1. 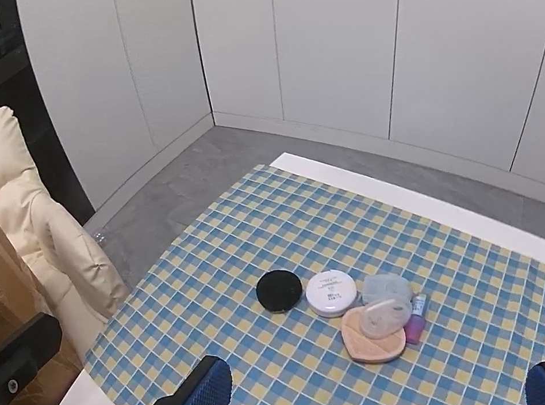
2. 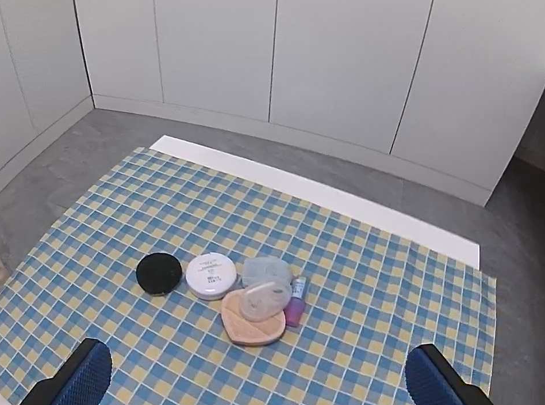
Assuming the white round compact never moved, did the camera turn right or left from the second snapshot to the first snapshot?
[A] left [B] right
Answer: [A] left
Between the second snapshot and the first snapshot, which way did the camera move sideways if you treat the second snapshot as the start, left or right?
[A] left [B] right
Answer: [A] left
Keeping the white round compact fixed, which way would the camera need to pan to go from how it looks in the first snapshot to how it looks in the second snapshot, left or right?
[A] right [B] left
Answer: [A] right
